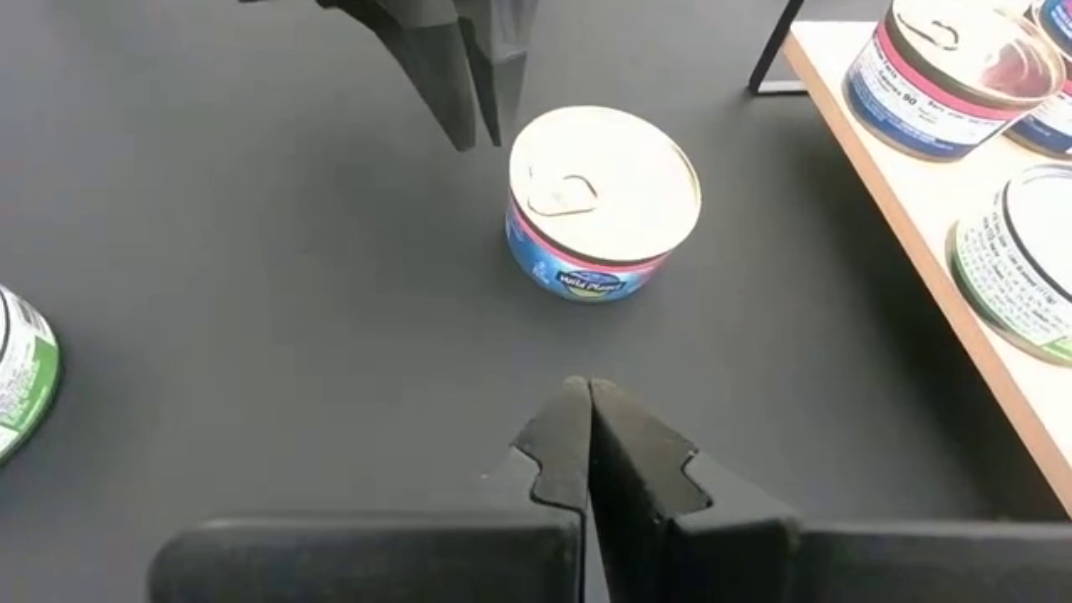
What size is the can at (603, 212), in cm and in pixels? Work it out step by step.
Real size ≈ 8.9 cm
Opposite edges: (598, 302), (609, 108)
Size in the image = √((609 − 598)² + (302 − 108)²) = 194 px
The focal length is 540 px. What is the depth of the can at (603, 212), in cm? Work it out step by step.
Depth = focal length × real size / size in the image = 540 × 8.9 / 194 = 24.8 cm
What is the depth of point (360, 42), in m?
0.316
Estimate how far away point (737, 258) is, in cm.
28.4
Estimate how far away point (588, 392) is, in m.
0.097
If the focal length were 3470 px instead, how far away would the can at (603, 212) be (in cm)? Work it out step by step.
Depth = focal length × real size / size in the image = 3470 × 8.9 / 194 = 159.2 cm
